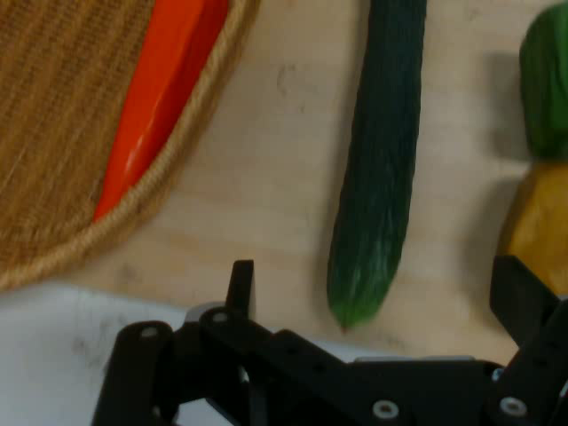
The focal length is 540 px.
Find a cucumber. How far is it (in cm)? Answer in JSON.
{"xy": [371, 221], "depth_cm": 28.8}
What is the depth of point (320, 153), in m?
0.342
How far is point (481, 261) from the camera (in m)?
0.312
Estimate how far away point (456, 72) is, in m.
0.354
